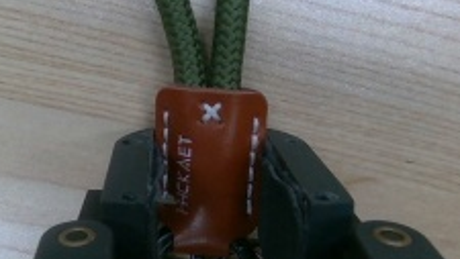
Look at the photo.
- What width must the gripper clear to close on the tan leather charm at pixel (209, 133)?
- 0.018 m
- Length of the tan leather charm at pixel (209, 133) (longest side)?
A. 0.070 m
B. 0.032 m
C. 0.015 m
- B.
